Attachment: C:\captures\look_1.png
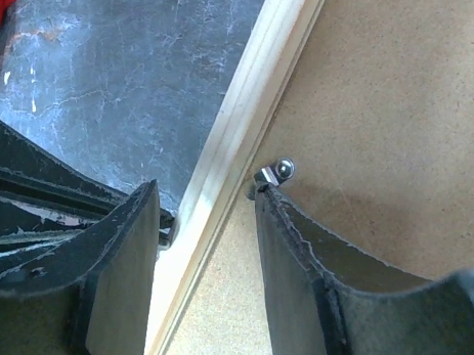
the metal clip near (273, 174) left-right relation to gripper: right
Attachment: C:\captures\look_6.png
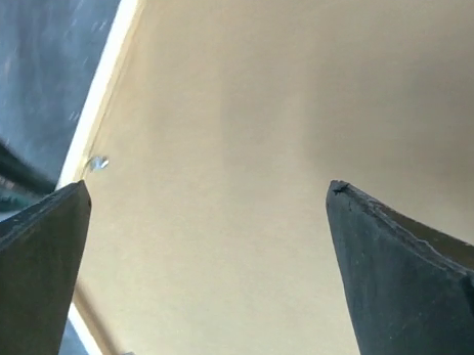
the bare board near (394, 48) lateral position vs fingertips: 8 cm right
